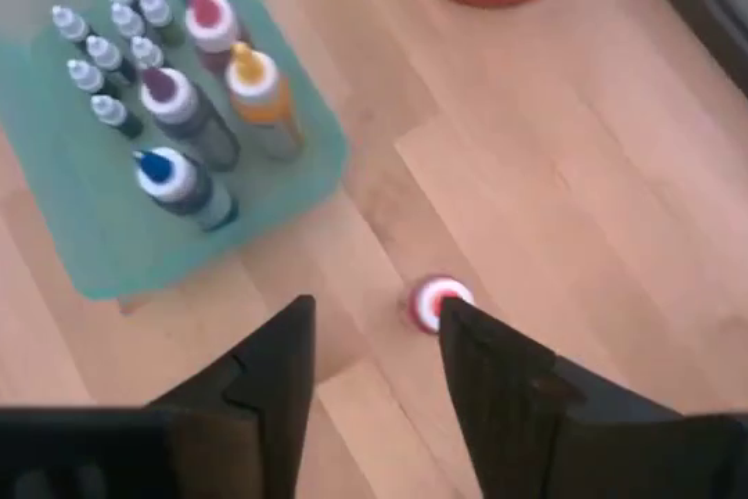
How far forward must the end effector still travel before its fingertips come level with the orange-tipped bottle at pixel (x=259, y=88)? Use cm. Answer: 16.0
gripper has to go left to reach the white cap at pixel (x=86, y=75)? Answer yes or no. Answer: yes
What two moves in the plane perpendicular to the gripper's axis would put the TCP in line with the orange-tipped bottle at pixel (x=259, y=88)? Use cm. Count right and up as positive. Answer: -5.4, 5.2
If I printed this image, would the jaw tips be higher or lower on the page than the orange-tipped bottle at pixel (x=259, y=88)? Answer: lower
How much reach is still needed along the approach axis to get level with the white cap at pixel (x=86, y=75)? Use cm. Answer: 23.8
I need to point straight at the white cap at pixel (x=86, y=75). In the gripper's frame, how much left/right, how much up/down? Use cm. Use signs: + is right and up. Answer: -18.8, 6.0
